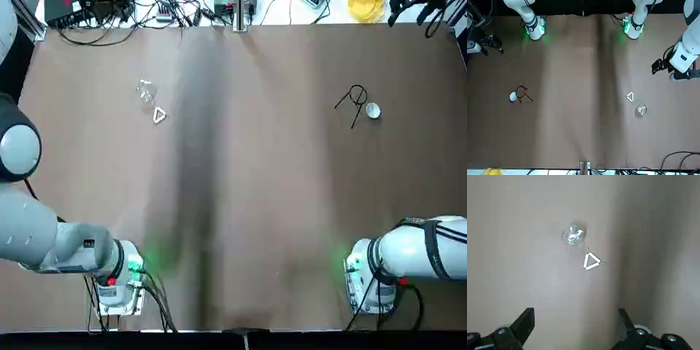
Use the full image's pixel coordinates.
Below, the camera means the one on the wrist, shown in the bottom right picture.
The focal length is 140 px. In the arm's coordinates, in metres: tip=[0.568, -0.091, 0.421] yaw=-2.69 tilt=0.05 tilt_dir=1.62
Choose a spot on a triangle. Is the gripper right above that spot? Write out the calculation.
Triangle: at (587, 260)
Where the gripper would land: (585, 259)
Gap right in the image ~ 0.006 m
Gap up in the image ~ -0.008 m
Image right, in the arm's axes = (cos(yaw), sin(yaw)) = (cos(-2.69), sin(-2.69)) = (-0.900, -0.436)
Image up, in the arm's axes = (-sin(yaw), cos(yaw)) = (0.436, -0.900)
Move = gap right * image right + gap up * image up = 0.006 * (-0.900, -0.436) + (-0.008) * (0.436, -0.900) = (-0.009, 0.005) m
New position = tip + move = (0.568, -0.091) + (-0.009, 0.005) = (0.559, -0.086) m
Length of the move = sqrt((-0.009)**2 + 0.005**2) = 0.010 m
Lined up (within 0.02 m)? 0.010 < 0.02, so yes
